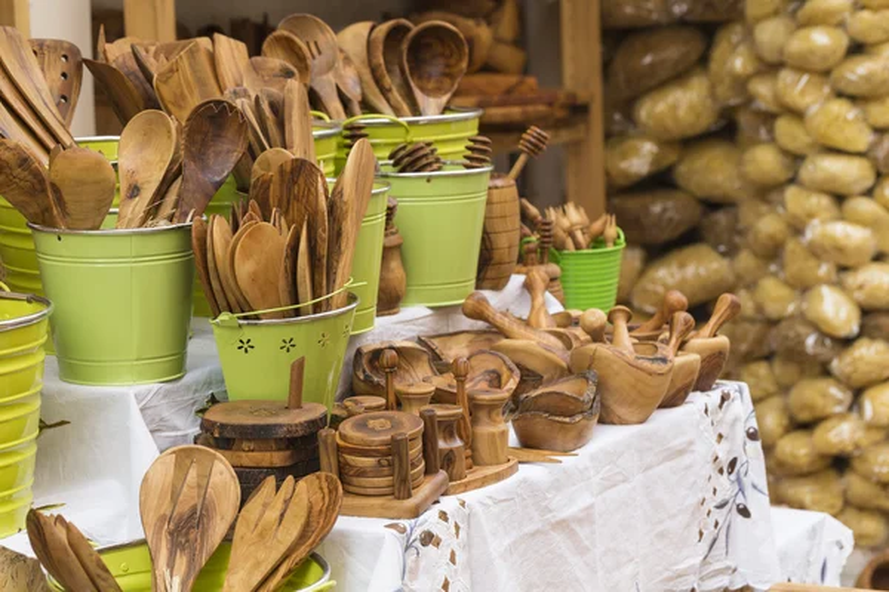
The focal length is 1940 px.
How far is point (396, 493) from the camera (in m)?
1.873
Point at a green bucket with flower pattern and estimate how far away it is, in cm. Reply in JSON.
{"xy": [279, 350], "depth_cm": 192.2}
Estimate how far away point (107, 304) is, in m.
1.917
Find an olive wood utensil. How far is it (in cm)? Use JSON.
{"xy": [347, 218], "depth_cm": 193.9}
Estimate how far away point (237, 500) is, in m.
1.802
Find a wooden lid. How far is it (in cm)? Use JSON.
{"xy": [262, 419], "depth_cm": 184.9}
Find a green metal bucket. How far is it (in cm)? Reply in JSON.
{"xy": [119, 302], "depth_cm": 191.7}
